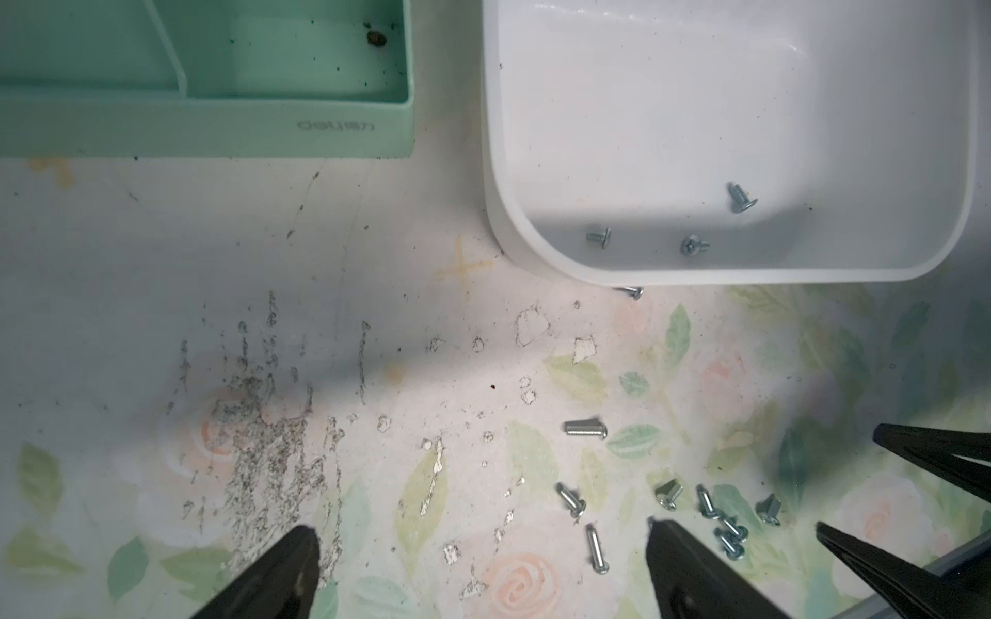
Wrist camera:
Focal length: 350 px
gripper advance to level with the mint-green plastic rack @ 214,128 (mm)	101
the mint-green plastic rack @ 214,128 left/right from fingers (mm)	left 112
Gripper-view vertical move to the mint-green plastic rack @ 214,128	up
